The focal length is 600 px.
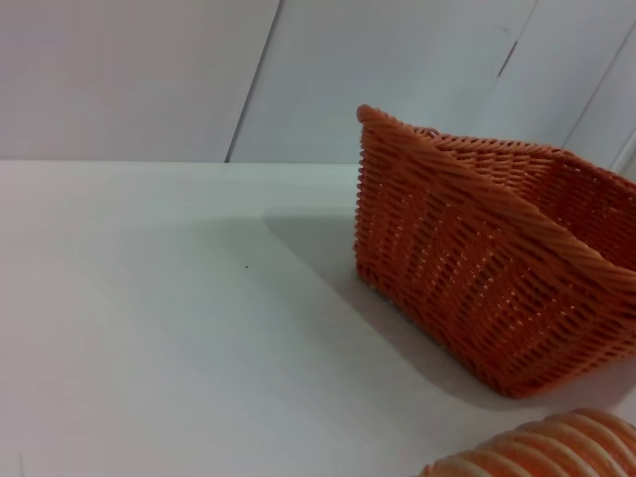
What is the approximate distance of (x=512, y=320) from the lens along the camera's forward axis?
0.29 m

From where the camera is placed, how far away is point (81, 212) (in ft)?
1.07

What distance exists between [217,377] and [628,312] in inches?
6.82

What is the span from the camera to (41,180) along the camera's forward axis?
33.9 centimetres

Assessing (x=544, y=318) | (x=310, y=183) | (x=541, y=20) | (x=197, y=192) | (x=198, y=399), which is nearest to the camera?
(x=198, y=399)

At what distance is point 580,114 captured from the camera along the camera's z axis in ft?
3.31

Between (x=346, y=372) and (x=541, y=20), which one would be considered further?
(x=541, y=20)

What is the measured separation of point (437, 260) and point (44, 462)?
20.9 cm

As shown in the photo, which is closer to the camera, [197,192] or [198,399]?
[198,399]

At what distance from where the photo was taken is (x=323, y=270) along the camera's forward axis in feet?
1.22

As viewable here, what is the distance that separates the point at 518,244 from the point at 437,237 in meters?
0.05

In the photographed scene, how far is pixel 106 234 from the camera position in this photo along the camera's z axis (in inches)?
12.42

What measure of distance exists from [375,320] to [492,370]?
6.7 centimetres

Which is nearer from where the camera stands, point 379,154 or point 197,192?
point 379,154

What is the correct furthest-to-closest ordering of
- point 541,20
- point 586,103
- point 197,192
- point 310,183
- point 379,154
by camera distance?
point 586,103
point 541,20
point 310,183
point 197,192
point 379,154

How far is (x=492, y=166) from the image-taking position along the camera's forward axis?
48.1 cm

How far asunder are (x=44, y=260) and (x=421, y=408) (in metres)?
0.18

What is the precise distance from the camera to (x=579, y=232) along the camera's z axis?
522 millimetres

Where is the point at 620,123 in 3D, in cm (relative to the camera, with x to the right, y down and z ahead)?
(61.6, -23.5, 122.0)

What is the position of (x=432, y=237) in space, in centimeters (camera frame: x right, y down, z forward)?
(6.4, -0.2, 32.0)

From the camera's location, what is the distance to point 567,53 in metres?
0.82

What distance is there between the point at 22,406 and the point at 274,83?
32.0 cm

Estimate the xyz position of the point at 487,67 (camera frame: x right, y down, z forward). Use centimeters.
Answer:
(19.7, -19.5, 68.3)
